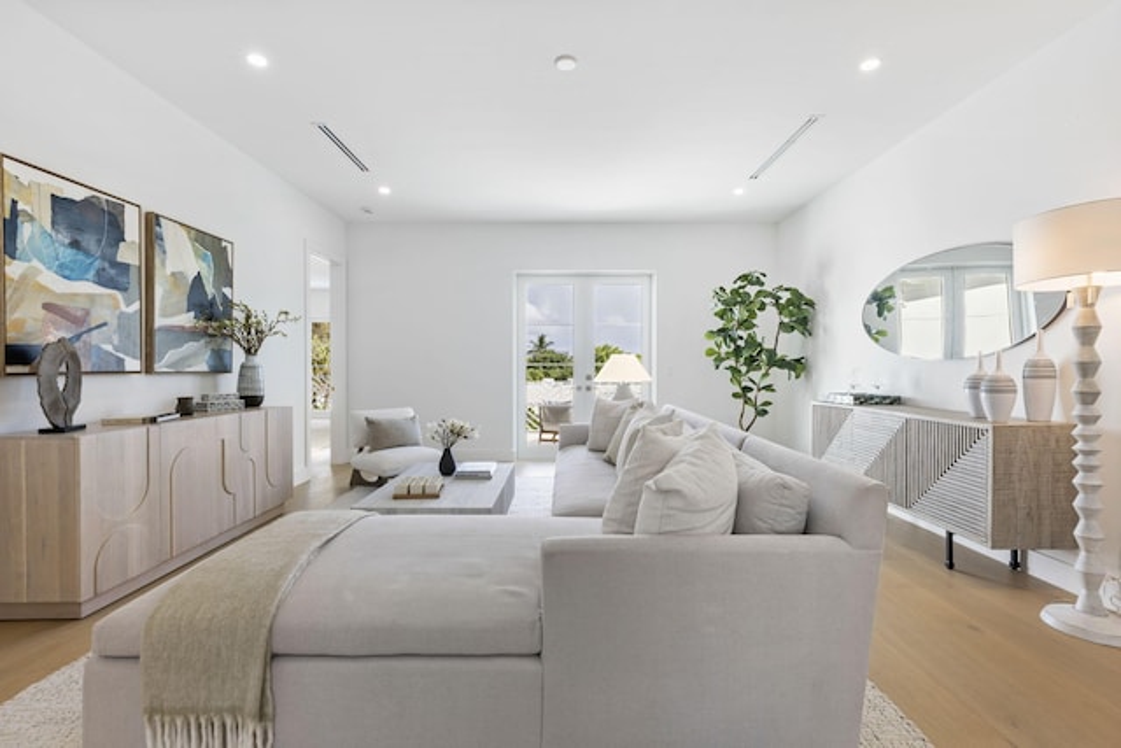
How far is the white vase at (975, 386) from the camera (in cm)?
284.0
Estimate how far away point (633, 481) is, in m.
1.709
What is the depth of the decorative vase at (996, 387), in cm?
266.2
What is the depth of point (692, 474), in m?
1.424
